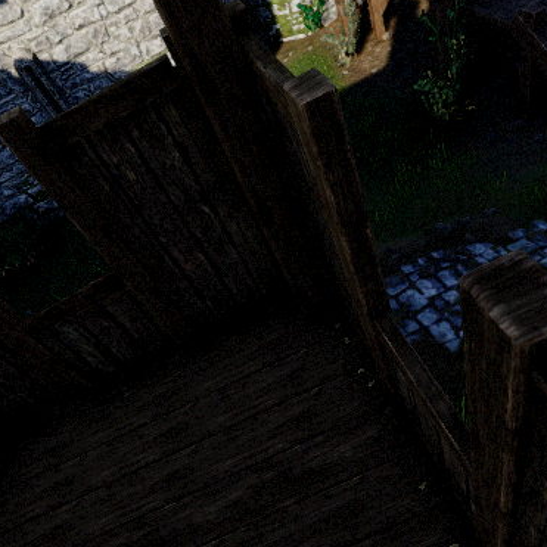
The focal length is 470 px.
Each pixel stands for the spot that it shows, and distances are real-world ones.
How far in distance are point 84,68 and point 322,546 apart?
15687 millimetres

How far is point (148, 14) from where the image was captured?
14086 millimetres

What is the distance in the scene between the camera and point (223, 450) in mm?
3206

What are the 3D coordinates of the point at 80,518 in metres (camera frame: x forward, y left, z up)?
(3.20, 1.34, -1.67)

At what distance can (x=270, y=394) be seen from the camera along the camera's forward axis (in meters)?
3.36

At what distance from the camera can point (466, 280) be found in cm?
87

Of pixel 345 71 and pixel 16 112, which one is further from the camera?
pixel 345 71

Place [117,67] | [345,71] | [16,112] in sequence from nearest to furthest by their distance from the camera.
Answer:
[16,112], [117,67], [345,71]

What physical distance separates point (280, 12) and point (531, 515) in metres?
22.0

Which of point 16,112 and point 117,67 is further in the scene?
point 117,67

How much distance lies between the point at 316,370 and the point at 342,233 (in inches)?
68.1

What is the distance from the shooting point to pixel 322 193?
1800 millimetres

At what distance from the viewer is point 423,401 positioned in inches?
81.1

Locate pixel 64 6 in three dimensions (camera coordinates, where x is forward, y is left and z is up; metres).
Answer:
(13.16, 6.25, 7.95)

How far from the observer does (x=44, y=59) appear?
1391 centimetres

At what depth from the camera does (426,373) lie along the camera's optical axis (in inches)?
81.3

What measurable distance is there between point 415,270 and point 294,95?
6581 mm

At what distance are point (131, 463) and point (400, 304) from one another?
493 centimetres

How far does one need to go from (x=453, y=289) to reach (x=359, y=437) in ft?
15.3

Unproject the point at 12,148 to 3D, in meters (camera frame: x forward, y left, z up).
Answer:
(2.28, 1.35, 0.65)

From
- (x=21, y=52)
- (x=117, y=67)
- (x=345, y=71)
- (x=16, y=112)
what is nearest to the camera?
(x=16, y=112)

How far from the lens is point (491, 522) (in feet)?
5.84
